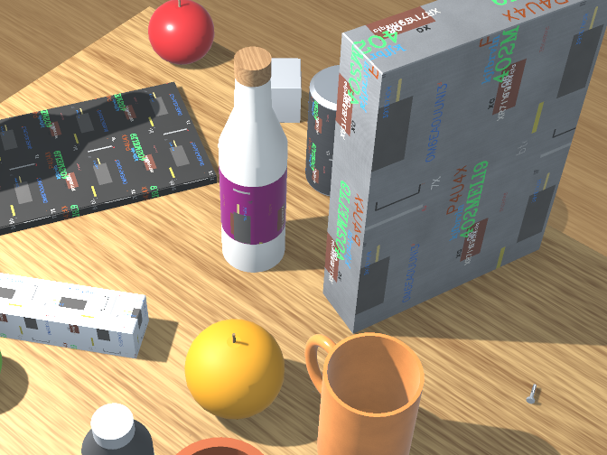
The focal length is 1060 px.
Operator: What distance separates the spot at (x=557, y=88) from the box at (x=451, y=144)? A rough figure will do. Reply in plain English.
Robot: The 3D distance between the spot at (x=557, y=88) and the box at (x=451, y=144) comes to 10 cm.
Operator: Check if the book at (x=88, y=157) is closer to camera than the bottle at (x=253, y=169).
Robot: No.
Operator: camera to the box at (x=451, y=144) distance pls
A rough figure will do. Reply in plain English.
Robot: The depth of the box at (x=451, y=144) is 83 cm.
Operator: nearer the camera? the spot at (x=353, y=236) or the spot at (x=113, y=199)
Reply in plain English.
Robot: In this photo, of the spot at (x=353, y=236) and the spot at (x=113, y=199), the one closer to the camera is the spot at (x=353, y=236).
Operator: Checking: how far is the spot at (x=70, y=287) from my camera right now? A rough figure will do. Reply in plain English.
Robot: The spot at (x=70, y=287) sits 92 cm from the camera.
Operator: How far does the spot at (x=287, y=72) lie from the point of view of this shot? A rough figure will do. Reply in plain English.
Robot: As far as I can tell, the spot at (x=287, y=72) is 111 cm from the camera.
